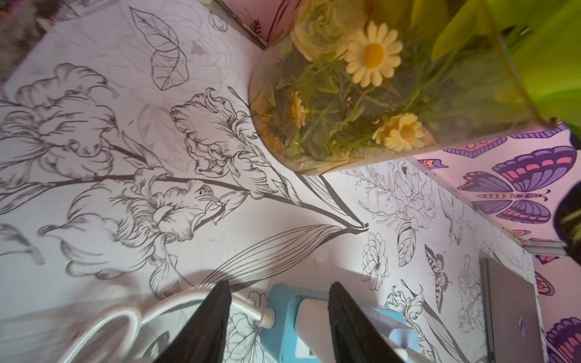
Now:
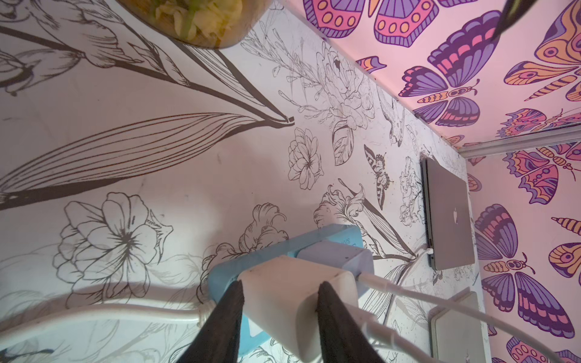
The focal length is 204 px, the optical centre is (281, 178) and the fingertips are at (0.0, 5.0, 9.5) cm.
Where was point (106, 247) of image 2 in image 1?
[244, 334]
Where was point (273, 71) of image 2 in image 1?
[355, 185]
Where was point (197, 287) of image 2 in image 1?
out of view
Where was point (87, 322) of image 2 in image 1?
out of view
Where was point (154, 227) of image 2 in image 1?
[270, 321]
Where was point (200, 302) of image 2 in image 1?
out of view
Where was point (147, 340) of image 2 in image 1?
out of view
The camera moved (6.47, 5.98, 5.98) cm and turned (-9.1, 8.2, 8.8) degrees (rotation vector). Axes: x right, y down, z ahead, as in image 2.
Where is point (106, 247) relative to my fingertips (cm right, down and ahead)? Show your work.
Match in image 1: (244, 334)
Lens distortion: small
With the camera's turn undone = (244, 334) rotated by (9.1, -8.2, -8.8) degrees = (239, 297)
Shift in x = 239 - 106 = 133 px
Pixels from centre = 239 - 281 = -42 px
Depth = (focal length × move right - pixels from centre × move ahead) / shift = (204 × 6.47 - (-42) × 5.98) / 133 = (1319.88 - (-251.16)) / 133 = 1571.04 / 133 = 11.8 cm
Right of the camera ≈ -10.1 cm
Down from the camera ≈ 3.8 cm
Offset = (right, down, depth) - fingertips = (-10.1, 3.8, 11.8) - (0.0, 5.0, 9.5) = (-10.1, -1.2, 2.3) cm
Is that point where the fingertips would close? no
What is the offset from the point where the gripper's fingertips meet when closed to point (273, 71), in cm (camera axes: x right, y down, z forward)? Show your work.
Match in image 1: (355, 185)
Lens distortion: small, but non-square pixels can throw off triangulation
Depth ≈ 21.7 cm
Right of the camera ≈ -0.8 cm
Down from the camera ≈ -10.6 cm
Offset = (right, down, depth) - fingertips = (-0.8, -10.6, 21.7) - (0.0, 5.0, 9.5) = (-0.8, -15.6, 12.2) cm
Is that point where the fingertips would close? no
